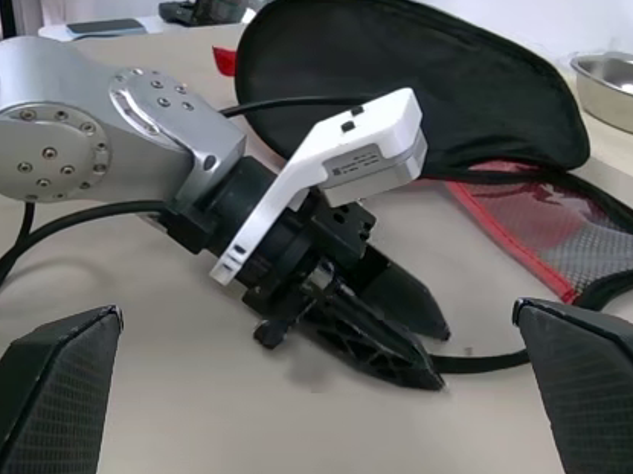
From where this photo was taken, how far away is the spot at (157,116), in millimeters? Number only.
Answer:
268
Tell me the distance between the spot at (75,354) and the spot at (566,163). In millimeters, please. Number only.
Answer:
433
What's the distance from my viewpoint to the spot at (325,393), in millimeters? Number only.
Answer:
292
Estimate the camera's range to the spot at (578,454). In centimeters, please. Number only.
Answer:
9.0
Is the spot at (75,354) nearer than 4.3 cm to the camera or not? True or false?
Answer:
false
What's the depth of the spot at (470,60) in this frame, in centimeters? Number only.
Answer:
45.1
